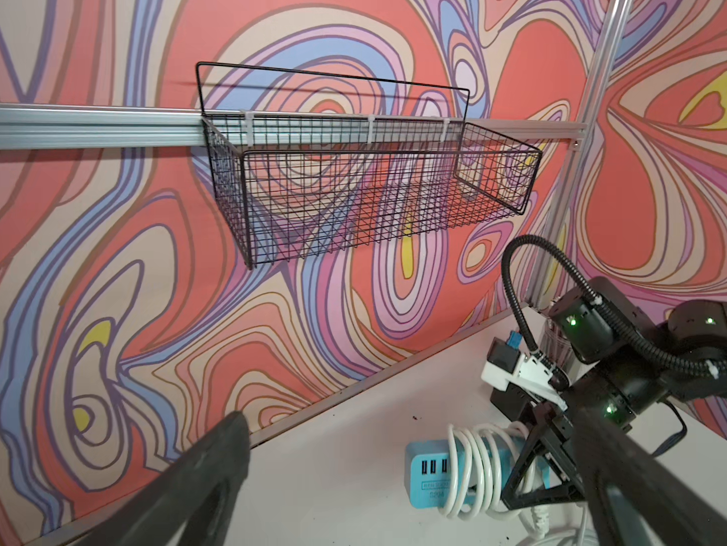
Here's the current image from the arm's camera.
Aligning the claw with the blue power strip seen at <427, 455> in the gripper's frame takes 0.02 metres to the right and 0.27 metres down.
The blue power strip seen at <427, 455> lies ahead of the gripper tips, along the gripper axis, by 0.16 metres.
